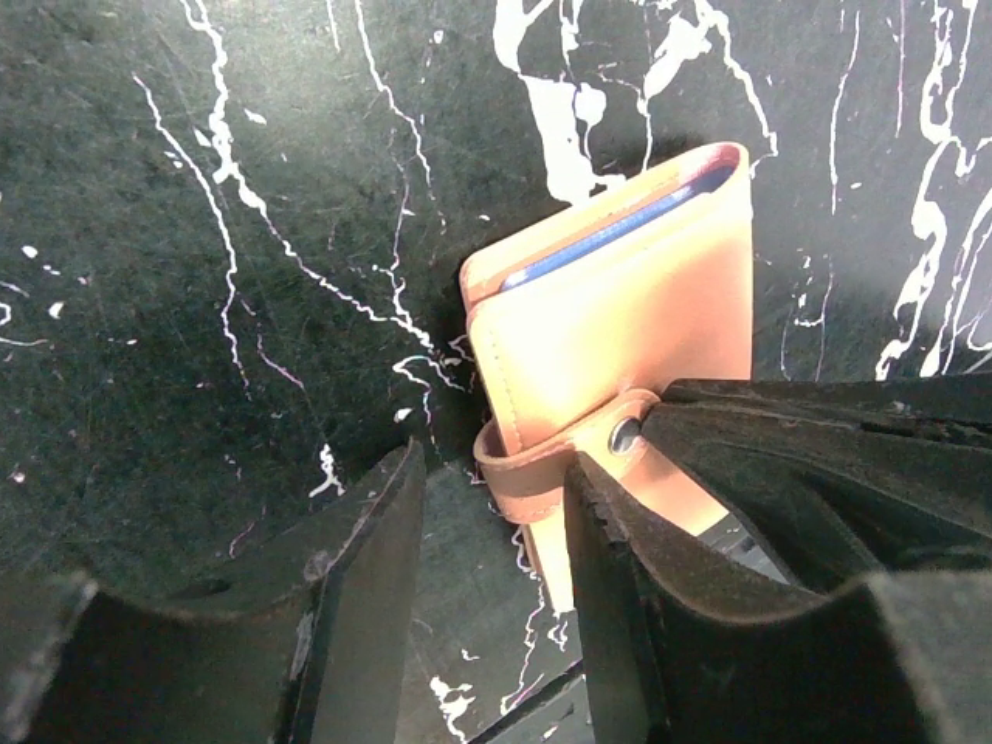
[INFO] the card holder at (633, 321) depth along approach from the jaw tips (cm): 2
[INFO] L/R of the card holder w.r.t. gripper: right
